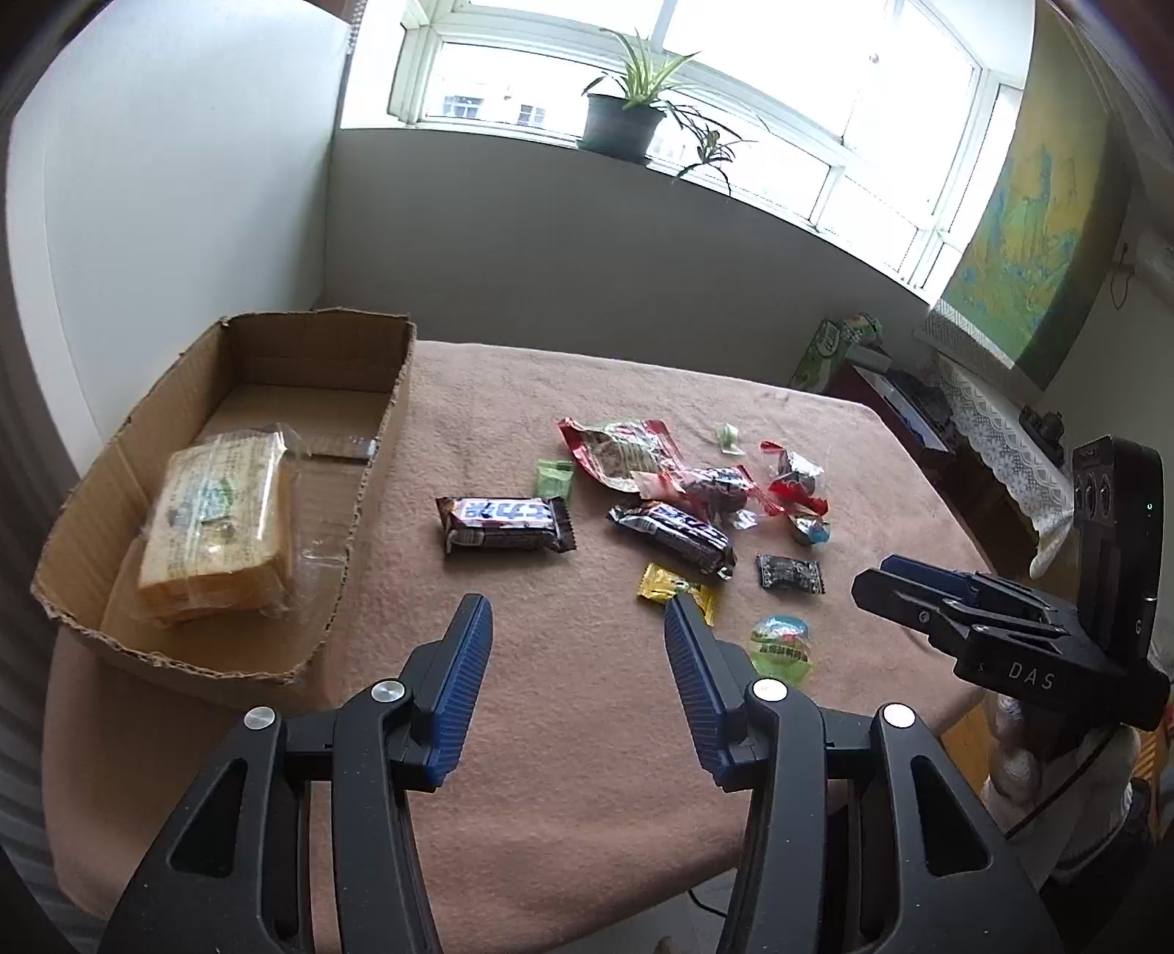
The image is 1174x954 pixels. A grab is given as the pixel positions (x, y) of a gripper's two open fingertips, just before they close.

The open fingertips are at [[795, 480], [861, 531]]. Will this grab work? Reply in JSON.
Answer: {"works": false, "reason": "finger_hits_object"}

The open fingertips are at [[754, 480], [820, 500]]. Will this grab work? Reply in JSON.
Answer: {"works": true}

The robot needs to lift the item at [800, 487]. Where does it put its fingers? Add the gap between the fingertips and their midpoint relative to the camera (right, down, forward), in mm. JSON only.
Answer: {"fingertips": [[760, 470], [831, 523]], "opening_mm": 78, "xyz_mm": [183, 7, 348]}

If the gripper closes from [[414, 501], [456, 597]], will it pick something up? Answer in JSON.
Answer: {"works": false, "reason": "slips"}

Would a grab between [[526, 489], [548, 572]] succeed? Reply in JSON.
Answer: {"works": true}

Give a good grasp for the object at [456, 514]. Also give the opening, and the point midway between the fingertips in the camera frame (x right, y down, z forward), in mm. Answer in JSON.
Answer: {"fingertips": [[492, 581], [513, 485]], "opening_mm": 73, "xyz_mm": [-42, 24, 253]}

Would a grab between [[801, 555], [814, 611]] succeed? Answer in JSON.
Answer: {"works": true}

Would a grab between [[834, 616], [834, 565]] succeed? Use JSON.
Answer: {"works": false, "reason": "misses"}

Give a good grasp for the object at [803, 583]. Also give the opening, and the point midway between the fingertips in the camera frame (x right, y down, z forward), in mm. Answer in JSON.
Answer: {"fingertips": [[794, 606], [795, 552]], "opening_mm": 52, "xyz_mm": [151, 63, 287]}

